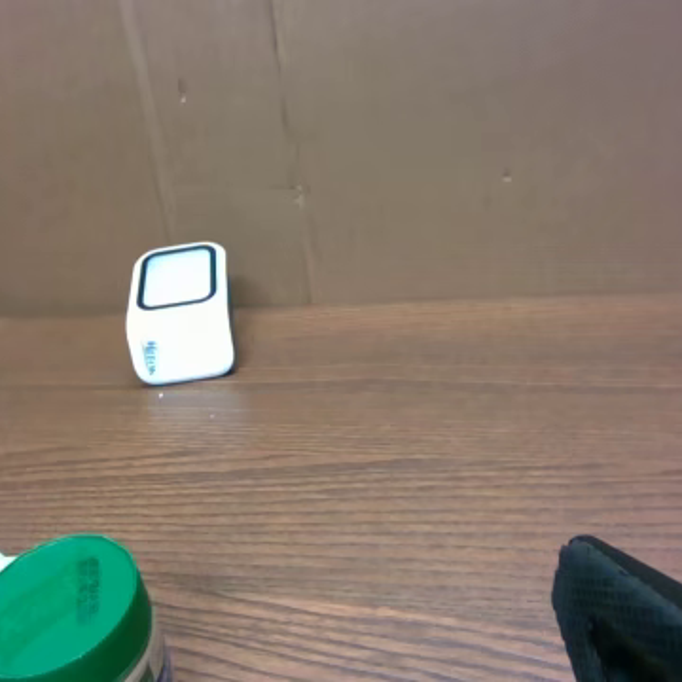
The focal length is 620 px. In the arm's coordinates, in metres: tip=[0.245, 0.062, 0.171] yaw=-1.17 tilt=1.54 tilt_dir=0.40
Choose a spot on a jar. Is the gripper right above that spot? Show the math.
Jar: pixel (61, 618)
Going straight down, the gripper lands: below the image
Offset right in the image ≈ -0.089 m
Offset up in the image ≈ 0.082 m
Image right, in the arm's axes = (cos(yaw), sin(yaw)) = (cos(-1.17), sin(-1.17)) = (0.390, -0.921)
Image up, in the arm's axes = (-sin(yaw), cos(yaw)) = (0.921, 0.390)
Move = offset right × image right + offset up × image up = -0.089 × (0.390, -0.921) + 0.082 × (0.921, 0.390) = (0.041, 0.114) m
Target = tip + move = (0.245, 0.062) + (0.041, 0.114) = (0.286, 0.176) m
Distance to move = √(0.041² + 0.114²) = 0.121 m
Lined up (within 0.02 m)? 0.121 ≥ 0.02, so no
